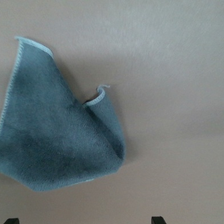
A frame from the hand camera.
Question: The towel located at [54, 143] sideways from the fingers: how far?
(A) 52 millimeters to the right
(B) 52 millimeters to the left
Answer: B

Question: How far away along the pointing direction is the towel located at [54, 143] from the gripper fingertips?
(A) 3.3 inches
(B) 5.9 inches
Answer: B

